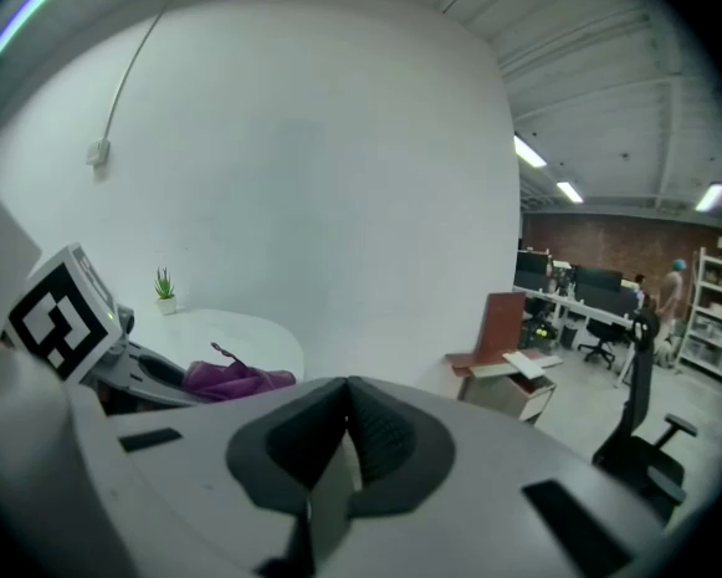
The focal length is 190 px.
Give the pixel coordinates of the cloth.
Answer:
(237,380)

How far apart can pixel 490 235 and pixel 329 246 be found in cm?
77.0

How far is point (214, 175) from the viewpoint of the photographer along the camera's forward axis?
41.1 cm

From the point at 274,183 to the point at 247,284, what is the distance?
0.318 m

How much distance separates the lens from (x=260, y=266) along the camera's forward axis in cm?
52.4

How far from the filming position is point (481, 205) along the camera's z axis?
745 mm

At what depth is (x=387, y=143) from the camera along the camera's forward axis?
0.551 meters

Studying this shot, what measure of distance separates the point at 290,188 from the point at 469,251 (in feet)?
2.506

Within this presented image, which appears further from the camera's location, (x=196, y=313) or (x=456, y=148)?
(x=456, y=148)

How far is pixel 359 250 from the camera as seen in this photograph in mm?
616

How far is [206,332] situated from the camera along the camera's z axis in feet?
1.110

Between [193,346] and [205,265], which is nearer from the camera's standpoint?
[193,346]

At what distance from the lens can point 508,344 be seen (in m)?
0.980

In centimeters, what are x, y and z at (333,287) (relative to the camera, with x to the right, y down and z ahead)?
(-9.0, -0.4, 61.6)

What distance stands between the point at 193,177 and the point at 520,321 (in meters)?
1.695

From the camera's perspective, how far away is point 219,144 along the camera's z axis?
38.8cm

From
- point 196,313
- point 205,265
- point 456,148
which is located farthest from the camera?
point 456,148

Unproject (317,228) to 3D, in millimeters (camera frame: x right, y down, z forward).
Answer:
(-134, -189, 554)
